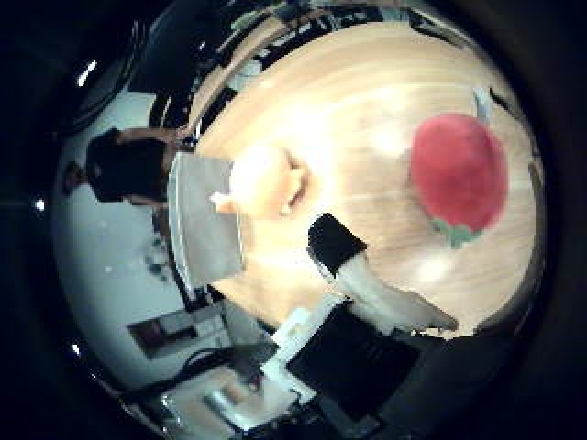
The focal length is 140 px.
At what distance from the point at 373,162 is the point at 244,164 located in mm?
184

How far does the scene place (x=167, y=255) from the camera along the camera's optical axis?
5.423ft

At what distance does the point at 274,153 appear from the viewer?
194 mm

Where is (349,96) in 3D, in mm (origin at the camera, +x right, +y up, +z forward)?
(94, 198, 172)

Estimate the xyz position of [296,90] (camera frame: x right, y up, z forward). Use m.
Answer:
(0.007, 0.268, 0.230)

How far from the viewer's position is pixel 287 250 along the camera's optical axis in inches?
10.82

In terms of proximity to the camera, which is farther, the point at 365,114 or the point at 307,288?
the point at 307,288

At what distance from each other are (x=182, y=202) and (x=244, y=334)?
3079 millimetres

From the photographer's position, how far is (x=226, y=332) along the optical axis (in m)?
2.487

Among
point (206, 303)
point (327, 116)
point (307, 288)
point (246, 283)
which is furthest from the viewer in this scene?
point (206, 303)

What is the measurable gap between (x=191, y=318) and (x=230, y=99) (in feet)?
11.304

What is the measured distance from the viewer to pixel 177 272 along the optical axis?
173.9 cm

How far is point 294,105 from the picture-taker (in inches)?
9.33

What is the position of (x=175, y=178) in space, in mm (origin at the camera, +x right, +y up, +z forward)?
(-413, 131, 384)

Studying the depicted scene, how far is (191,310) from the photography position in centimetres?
183.7

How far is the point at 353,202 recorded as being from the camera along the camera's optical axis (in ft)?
0.630

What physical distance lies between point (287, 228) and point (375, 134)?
0.720ft

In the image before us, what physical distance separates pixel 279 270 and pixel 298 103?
1.167ft

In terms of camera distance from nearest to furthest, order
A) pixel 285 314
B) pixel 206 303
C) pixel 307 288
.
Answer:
pixel 307 288, pixel 285 314, pixel 206 303

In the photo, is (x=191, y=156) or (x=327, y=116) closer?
(x=327, y=116)

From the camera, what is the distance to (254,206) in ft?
0.655

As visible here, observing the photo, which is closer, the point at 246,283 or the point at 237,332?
the point at 246,283

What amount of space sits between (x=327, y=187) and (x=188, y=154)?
32.5cm
